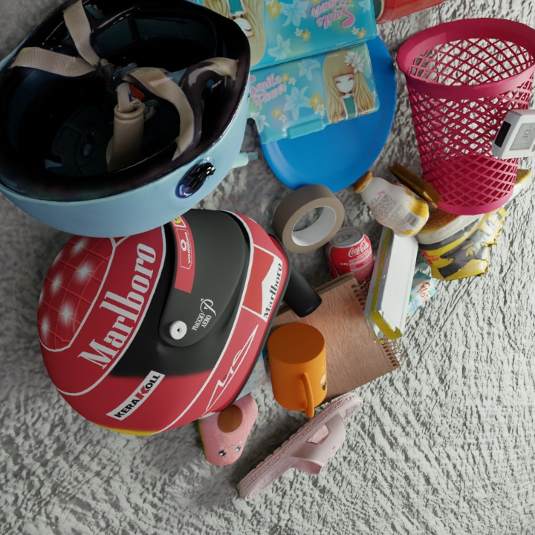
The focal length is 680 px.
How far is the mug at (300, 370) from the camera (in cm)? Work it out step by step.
Edges: (301, 322), (309, 418)
True size across the line of sight: about 13.0 cm
Size in pixels = sqrt((309 - 301)^2 + (418 - 322)^2) = 96 px
Depth = focal length * true size / size in pixels = 680 * 13.0 / 96 = 92.1 cm
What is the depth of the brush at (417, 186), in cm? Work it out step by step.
Edges: (391, 165), (440, 203)
True size across the line of sight: about 8.7 cm
Size in pixels = sqrt((440 - 391)^2 + (203 - 165)^2) = 62 px
Depth = focal length * true size / size in pixels = 680 * 8.7 / 62 = 95.4 cm
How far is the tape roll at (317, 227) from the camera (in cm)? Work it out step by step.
Edges: (279, 239), (336, 196)
True size across the line of sight: about 9.5 cm
Size in pixels = sqrt((336 - 279)^2 + (239 - 196)^2) = 71 px
Depth = focal length * true size / size in pixels = 680 * 9.5 / 71 = 91.0 cm
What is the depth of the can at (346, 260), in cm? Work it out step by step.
Edges: (359, 227), (359, 284)
True size across the line of sight: about 8.1 cm
Size in pixels = 284 - 227 = 57 px
Depth = focal length * true size / size in pixels = 680 * 8.1 / 57 = 96.6 cm
